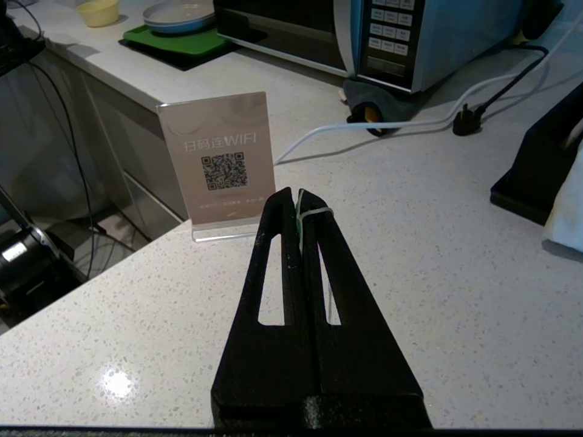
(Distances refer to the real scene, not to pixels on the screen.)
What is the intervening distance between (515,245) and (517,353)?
0.122 metres

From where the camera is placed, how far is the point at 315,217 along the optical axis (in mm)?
112

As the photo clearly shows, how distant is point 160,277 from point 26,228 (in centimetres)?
84.9

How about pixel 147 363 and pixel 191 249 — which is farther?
pixel 191 249

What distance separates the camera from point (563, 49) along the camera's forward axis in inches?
27.59

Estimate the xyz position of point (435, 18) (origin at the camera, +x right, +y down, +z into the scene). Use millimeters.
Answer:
(180, -252, 514)

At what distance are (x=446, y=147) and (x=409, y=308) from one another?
26.1 cm

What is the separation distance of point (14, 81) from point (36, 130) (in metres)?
0.181

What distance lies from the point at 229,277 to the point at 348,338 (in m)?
0.323

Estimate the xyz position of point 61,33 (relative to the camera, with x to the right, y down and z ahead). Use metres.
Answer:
(-0.625, -0.505, 1.031)

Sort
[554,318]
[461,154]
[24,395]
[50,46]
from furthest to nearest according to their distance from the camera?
[50,46], [461,154], [554,318], [24,395]

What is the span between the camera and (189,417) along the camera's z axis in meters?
0.297

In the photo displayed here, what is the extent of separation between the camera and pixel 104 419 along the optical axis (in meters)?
0.296

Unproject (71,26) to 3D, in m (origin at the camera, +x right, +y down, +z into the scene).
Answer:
(-0.611, -0.535, 1.057)

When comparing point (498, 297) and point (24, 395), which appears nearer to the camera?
point (24, 395)

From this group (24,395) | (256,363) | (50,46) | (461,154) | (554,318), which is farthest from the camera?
(50,46)

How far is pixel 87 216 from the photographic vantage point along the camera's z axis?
1598mm

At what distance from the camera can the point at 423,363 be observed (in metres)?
0.325

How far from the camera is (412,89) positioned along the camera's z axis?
0.568 meters

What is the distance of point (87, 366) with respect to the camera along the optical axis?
327 mm

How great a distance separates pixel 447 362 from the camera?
32.5 centimetres

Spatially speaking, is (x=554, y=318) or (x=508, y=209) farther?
(x=508, y=209)

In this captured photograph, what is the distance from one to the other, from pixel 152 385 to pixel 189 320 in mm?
65
